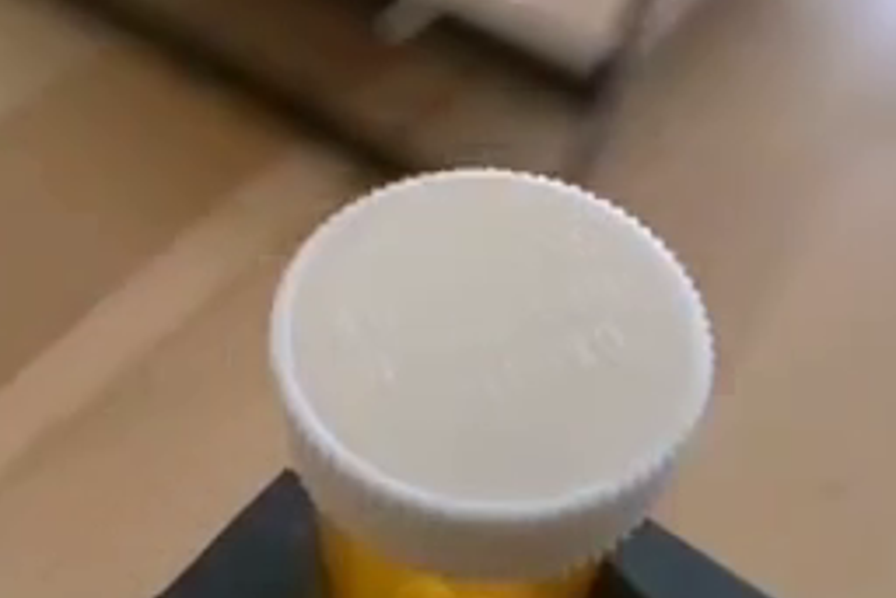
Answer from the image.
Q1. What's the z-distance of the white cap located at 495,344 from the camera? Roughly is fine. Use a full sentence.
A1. The range from the camera to the white cap located at 495,344 is 7 cm.

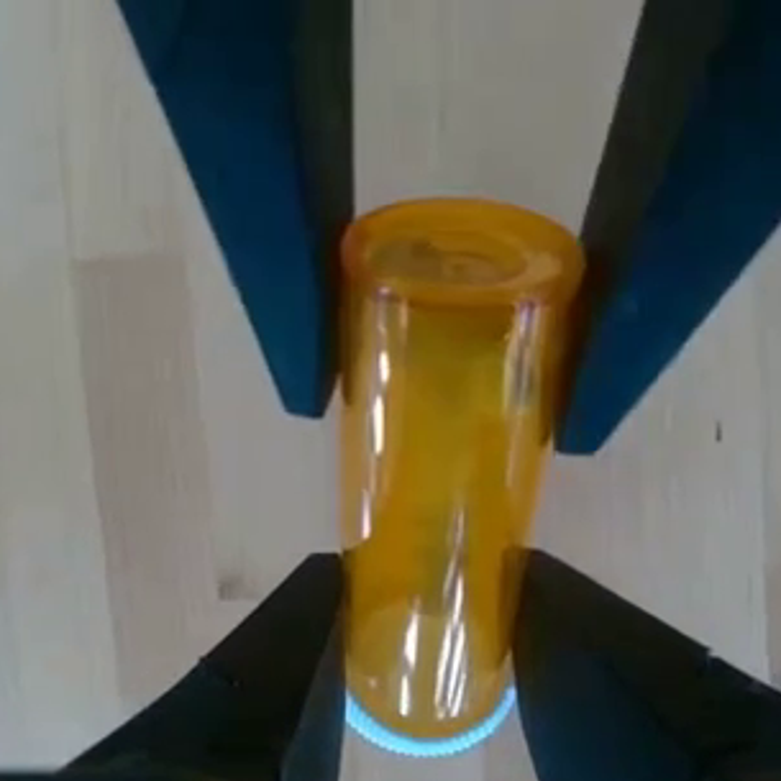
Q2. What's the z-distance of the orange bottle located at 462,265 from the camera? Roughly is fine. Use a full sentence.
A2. The range from the camera to the orange bottle located at 462,265 is 8 cm.

